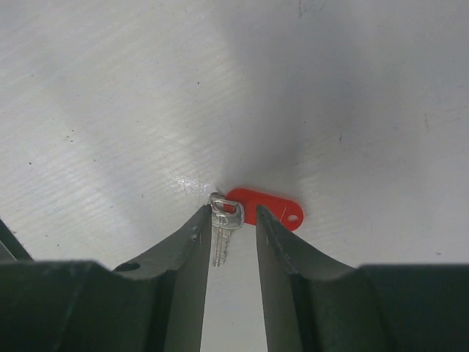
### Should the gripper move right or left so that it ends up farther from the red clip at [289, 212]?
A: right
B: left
B: left

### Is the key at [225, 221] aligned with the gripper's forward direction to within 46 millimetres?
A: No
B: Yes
B: Yes

